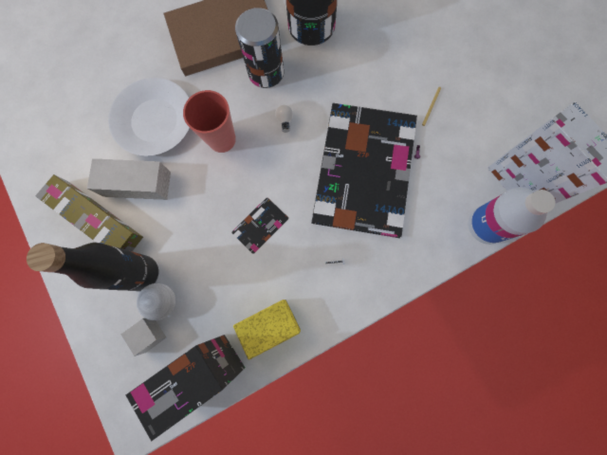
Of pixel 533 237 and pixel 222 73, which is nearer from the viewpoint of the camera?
pixel 222 73

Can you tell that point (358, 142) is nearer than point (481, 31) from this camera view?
Yes

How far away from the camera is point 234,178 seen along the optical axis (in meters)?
0.644

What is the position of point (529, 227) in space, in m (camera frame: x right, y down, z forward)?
(0.305, 0.001, 0.501)

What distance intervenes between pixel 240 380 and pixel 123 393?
7.22 inches

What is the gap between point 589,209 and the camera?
1420 mm

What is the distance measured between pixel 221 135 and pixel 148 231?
0.209 meters

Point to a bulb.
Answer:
(285, 117)

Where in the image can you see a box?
(558,156)

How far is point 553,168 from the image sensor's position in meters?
0.510

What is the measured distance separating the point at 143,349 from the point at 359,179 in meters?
0.430

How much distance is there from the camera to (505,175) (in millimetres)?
608

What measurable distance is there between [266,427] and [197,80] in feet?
3.782

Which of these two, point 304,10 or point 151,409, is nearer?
point 151,409

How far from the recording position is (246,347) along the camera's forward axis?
1.803ft

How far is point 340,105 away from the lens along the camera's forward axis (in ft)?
2.138

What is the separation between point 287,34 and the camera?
2.284ft

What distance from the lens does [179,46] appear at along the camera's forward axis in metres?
0.669

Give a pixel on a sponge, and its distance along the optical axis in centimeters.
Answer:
(266, 329), 55.4 centimeters

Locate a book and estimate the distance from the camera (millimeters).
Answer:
(365, 171), 627 millimeters

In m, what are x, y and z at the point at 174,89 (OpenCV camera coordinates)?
(-0.230, -0.245, 0.662)
